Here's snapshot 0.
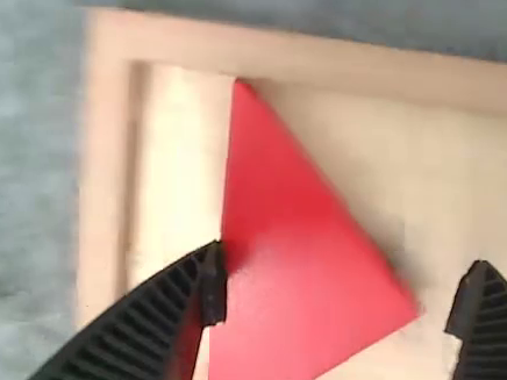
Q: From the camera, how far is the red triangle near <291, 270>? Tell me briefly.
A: 131 mm, roughly.
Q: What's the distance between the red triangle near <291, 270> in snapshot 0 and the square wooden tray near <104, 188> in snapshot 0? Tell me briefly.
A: Looks like 51 mm.
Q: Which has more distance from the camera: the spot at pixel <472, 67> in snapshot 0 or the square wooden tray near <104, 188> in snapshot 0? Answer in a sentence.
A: That would be the square wooden tray near <104, 188> in snapshot 0.
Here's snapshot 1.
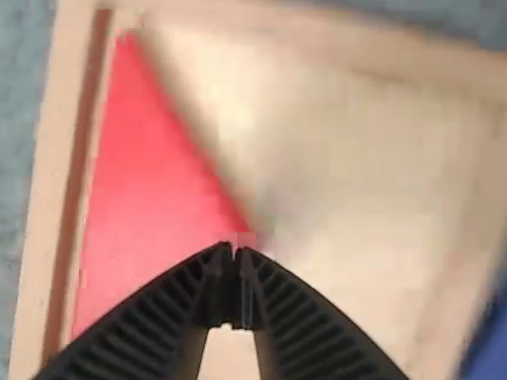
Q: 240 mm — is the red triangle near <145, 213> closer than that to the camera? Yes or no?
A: yes
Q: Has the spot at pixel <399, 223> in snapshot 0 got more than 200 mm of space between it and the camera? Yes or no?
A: no
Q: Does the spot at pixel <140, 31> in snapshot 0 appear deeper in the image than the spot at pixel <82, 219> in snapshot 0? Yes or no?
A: no
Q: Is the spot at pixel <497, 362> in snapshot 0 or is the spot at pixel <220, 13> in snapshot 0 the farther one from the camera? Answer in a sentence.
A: The spot at pixel <220, 13> in snapshot 0, it's more distant.
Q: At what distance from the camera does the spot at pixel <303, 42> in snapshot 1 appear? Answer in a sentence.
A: The camera is 135 mm from the spot at pixel <303, 42> in snapshot 1.
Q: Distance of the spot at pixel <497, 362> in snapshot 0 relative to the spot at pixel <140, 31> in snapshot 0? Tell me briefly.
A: Looks like 97 mm.
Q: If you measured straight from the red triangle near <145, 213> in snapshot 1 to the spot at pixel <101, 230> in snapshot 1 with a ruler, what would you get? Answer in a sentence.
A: That's roughly 17 mm.
